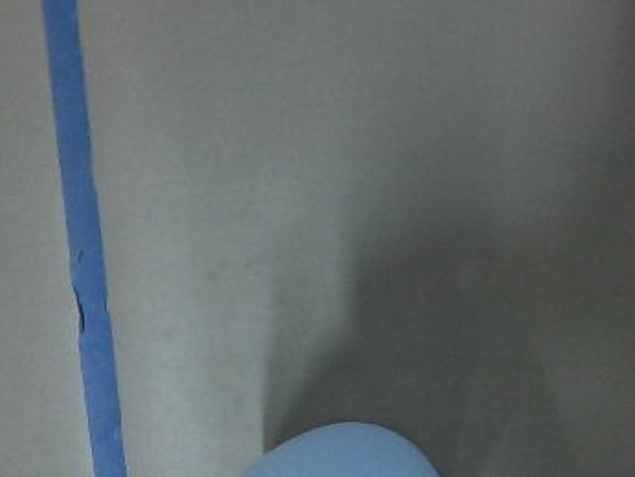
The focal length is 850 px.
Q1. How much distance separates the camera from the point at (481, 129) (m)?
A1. 0.210 m

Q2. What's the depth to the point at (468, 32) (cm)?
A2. 20.7 cm

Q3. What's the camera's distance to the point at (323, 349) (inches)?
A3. 8.9 in

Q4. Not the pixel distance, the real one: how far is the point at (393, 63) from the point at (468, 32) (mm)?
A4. 20 mm

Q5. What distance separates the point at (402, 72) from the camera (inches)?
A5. 8.3 in

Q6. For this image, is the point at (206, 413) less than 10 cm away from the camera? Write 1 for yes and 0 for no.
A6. 0

